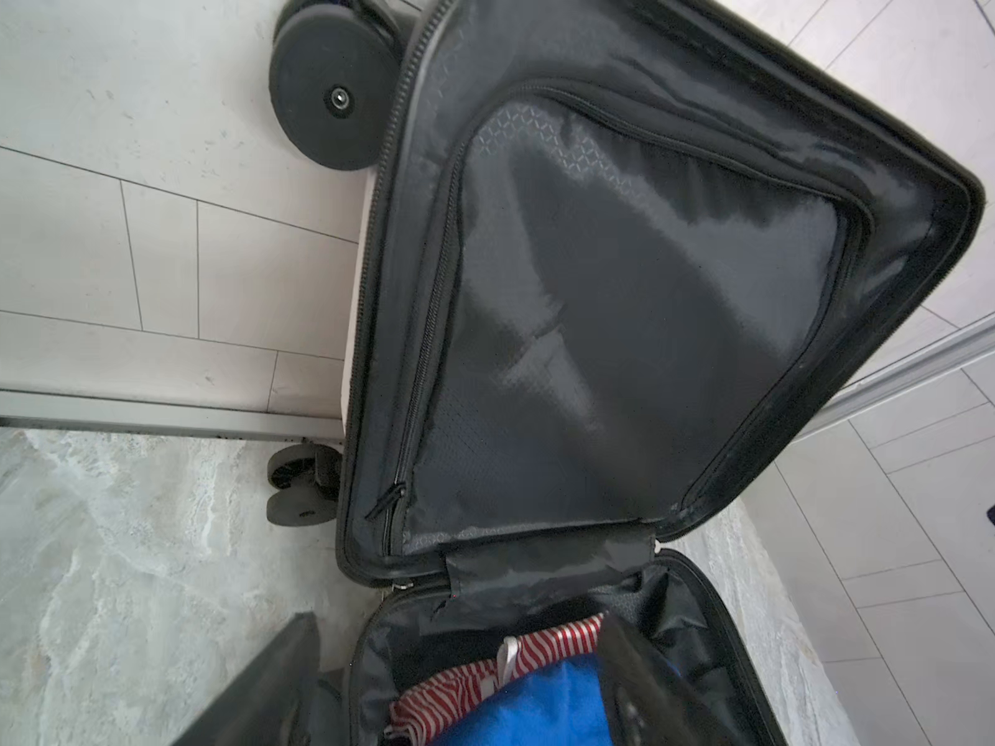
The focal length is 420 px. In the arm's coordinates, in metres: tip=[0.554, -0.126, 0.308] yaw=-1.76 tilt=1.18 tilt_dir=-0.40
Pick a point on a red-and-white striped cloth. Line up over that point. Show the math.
Red-and-white striped cloth: at (451, 692)
Spot straight below the gripper: (274, 716)
Gap right in the image ≈ 0.120 m
Gap up in the image ≈ 0.014 m
Image right, in the arm's axes = (cos(yaw), sin(yaw)) = (cos(-1.76), sin(-1.76)) = (-0.188, -0.982)
Image up, in the arm's axes = (-sin(yaw), cos(yaw)) = (0.982, -0.188)
Move = gap right · image right + gap up · image up = 0.120 · (-0.188, -0.982) + 0.014 · (0.982, -0.188) = (-0.009, -0.120) m
New position = tip + move = (0.554, -0.126) + (-0.009, -0.120) = (0.545, -0.246) m
Distance to move = √((-0.009)² + (-0.120)²) = 0.120 m
Already lined up (within 0.02 m)? 0.120 ≥ 0.02, so no
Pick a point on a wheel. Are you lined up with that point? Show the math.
Wheel: at (306, 467)
Spot straight below the gripper: (274, 716)
Gap right in the image ≈ -0.023 m (as if seen from straight overhead; perspective puts the point's pixel right of the landing spot)
Gap up in the image ≈ 0.141 m
Image right, in the arm's axes = (cos(yaw), sin(yaw)) = (cos(-1.76), sin(-1.76)) = (-0.188, -0.982)
Image up, in the arm's axes = (-sin(yaw), cos(yaw)) = (0.982, -0.188)
Move = gap right · image right + gap up · image up = -0.023 · (-0.188, -0.982) + 0.141 · (0.982, -0.188) = (0.143, -0.004) m
New position = tip + move = (0.554, -0.126) + (0.143, -0.004) = (0.697, -0.130) m
Distance to move = √(0.143² + (-0.004)²) = 0.143 m
Lined up (within 0.02 m)? 0.143 ≥ 0.02, so no
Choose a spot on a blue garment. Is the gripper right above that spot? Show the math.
Blue garment: at (546, 708)
Spot straight below the gripper: (274, 716)
Gap right in the image ≈ 0.188 m
Gap up in the image ≈ 0.003 m
Image right, in the arm's axes = (cos(yaw), sin(yaw)) = (cos(-1.76), sin(-1.76)) = (-0.188, -0.982)
Image up, in the arm's axes = (-sin(yaw), cos(yaw)) = (0.982, -0.188)
Move = gap right · image right + gap up · image up = 0.188 · (-0.188, -0.982) + 0.003 · (0.982, -0.188) = (-0.032, -0.185) m
New position = tip + move = (0.554, -0.126) + (-0.032, -0.185) = (0.522, -0.311) m
Distance to move = √((-0.032)² + (-0.185)²) = 0.188 m
Lined up (within 0.02 m)? 0.188 ≥ 0.02, so no
